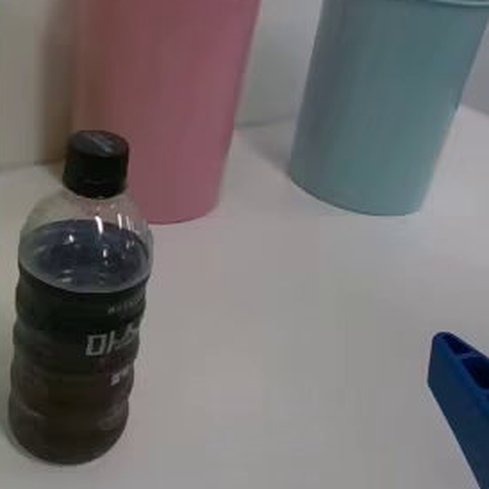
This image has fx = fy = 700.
[request] how wide would u say the bottle is
Reply in plain English.
[reply] Edge to edge, the bottle spans 6.5 cm.
[request] For this image, determine the depth of the bottle. Reply in plain English.
[reply] From where the picture was taken, the bottle is about 33.5 cm away.
